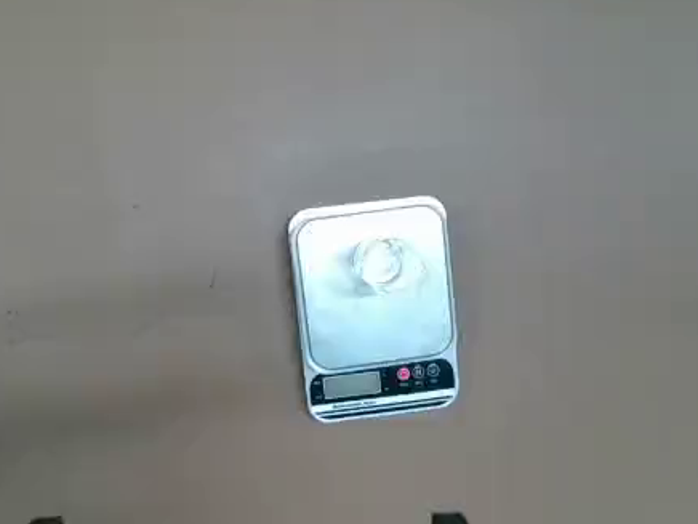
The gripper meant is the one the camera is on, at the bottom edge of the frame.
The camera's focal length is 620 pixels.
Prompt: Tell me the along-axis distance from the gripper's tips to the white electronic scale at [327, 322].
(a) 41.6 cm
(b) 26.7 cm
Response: a

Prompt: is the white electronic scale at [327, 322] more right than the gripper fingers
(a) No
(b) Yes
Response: b

